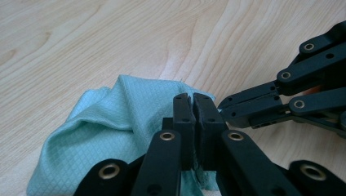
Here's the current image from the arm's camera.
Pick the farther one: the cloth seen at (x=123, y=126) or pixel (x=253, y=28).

pixel (x=253, y=28)

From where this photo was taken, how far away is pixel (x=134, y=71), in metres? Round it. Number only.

0.16

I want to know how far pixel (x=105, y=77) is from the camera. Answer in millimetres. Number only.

156

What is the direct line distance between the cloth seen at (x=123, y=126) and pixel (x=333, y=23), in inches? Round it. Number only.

12

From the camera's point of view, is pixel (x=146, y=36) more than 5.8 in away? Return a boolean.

true

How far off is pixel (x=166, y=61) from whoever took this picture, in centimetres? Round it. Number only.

17

